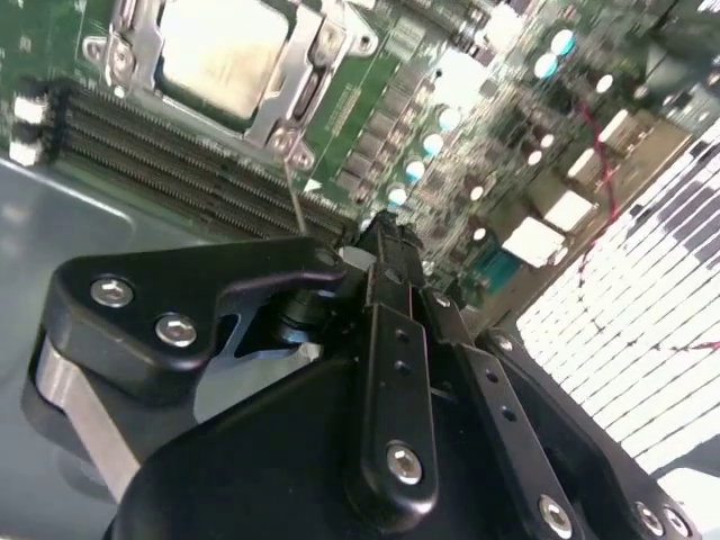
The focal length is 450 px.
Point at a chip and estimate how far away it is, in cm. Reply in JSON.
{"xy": [218, 50], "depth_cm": 17.0}
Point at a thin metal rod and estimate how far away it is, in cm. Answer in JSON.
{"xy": [297, 210], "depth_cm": 21.2}
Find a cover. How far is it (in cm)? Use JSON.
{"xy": [311, 90], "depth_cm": 18.2}
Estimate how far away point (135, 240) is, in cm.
20.7
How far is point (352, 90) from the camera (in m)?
0.186
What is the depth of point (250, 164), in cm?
20.5
